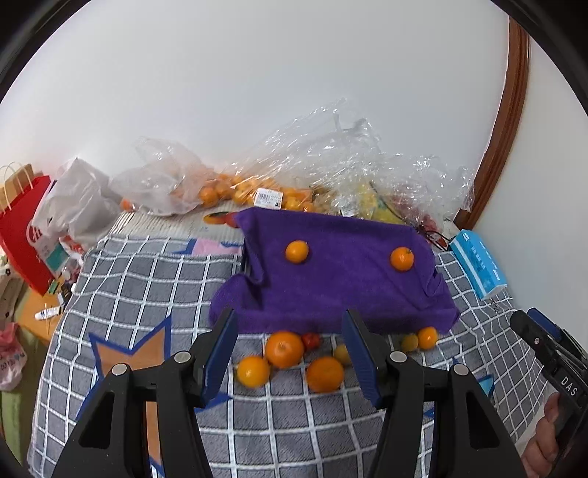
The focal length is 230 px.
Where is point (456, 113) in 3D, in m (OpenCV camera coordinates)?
(0.434, -0.371, 0.382)

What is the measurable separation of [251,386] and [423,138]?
24.36 inches

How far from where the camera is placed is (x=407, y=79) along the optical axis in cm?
33.9

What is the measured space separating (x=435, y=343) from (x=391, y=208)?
0.938 feet

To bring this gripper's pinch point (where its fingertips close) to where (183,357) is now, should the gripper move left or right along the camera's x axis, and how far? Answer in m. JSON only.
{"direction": "left", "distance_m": 0.040}

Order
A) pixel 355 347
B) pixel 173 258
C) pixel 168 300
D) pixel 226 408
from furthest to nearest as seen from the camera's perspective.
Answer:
1. pixel 173 258
2. pixel 168 300
3. pixel 226 408
4. pixel 355 347

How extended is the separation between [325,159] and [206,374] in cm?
44.0

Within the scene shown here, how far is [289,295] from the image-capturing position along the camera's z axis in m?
0.30

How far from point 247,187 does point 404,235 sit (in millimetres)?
329

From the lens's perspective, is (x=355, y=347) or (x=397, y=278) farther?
(x=397, y=278)

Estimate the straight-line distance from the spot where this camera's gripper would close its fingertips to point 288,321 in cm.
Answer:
12.2

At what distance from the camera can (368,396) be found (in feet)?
0.22

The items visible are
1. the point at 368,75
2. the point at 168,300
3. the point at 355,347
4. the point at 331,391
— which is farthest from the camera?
the point at 368,75

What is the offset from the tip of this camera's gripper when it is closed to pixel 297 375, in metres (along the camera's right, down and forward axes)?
(0.008, 0.099, 0.097)

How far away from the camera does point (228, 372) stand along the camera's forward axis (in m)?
0.21

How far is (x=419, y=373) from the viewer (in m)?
0.06

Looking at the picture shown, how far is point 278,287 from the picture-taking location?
307mm

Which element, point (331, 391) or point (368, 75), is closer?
point (331, 391)

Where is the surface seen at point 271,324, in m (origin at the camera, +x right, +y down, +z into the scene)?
(-0.022, 0.078, 0.247)

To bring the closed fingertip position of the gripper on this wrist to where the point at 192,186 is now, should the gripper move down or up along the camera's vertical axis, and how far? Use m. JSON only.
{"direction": "up", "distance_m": 0.146}

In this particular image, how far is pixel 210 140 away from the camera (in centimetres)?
42.4

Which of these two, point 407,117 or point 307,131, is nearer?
point 307,131

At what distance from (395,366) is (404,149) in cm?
55.6

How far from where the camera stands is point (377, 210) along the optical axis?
43.8cm

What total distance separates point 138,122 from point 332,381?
0.59 metres

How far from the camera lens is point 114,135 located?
35.8cm

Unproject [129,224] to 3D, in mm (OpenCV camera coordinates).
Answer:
(-312, -60, 357)
